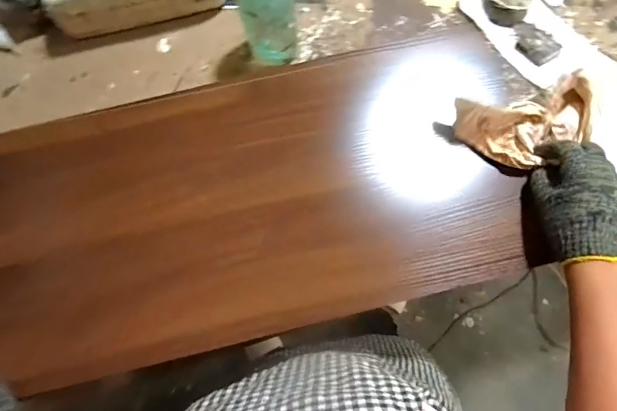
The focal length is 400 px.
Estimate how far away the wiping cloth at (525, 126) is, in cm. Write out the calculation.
Opposite edges: (455, 139), (598, 106)
Actual size ≈ 17.9 cm
Apparent size = √((598 − 455)² + (139 − 106)²) = 147 px
Depth = focal length × actual size / apparent size = 400 × 17.9 / 147 = 48.7 cm
